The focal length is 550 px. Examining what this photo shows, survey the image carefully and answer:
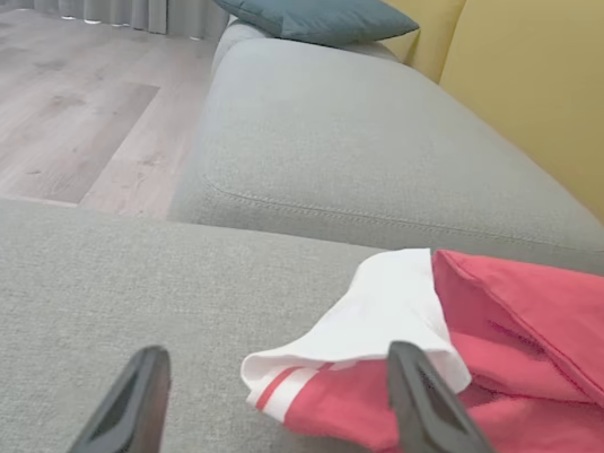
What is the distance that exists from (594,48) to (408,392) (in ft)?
3.36

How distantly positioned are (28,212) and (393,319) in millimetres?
321

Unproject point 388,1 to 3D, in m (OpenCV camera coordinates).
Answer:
(0.336, -0.869, 2.329)

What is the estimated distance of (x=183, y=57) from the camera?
118.57 inches

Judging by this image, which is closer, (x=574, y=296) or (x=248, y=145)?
(x=574, y=296)

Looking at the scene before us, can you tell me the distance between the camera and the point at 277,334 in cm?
31.3

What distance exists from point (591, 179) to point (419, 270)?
2.274 feet

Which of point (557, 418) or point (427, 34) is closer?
point (557, 418)

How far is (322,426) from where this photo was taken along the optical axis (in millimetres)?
207

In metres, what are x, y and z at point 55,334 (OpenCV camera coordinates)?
(-0.131, 0.057, 0.282)

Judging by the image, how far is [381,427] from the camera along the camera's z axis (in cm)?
20.9

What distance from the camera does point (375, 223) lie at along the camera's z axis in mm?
639

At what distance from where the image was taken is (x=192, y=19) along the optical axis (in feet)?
11.81

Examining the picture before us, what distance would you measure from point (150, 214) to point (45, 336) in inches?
40.46

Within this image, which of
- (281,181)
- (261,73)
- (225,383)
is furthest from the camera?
(261,73)

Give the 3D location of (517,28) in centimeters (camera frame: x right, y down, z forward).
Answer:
(45.0, -40.9, 124.6)

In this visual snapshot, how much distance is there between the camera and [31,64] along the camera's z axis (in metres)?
2.33

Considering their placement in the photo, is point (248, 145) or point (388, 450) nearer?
point (388, 450)

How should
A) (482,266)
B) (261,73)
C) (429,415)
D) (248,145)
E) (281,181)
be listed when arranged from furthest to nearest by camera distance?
(261,73) > (248,145) > (281,181) > (482,266) > (429,415)

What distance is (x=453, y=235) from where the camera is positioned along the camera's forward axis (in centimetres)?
65.3

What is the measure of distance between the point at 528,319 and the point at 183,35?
12.018 feet

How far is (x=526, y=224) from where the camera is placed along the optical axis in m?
0.68

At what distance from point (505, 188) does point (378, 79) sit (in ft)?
1.98
